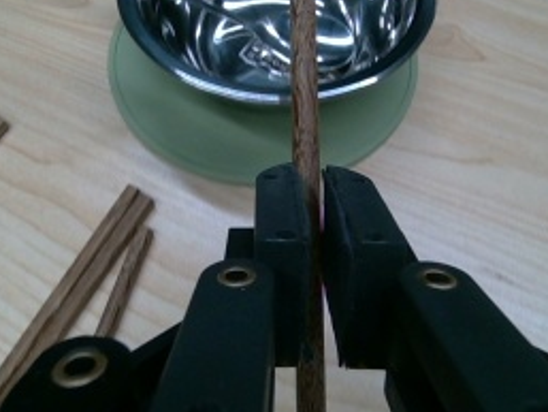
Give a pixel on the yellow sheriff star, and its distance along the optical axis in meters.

Not in this picture.

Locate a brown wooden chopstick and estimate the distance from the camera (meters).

(303, 62), 0.112 m

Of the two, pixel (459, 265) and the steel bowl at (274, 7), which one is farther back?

The steel bowl at (274, 7).

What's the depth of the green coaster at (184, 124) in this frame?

0.220 m.

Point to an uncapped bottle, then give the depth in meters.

Uncapped bottle not visible.

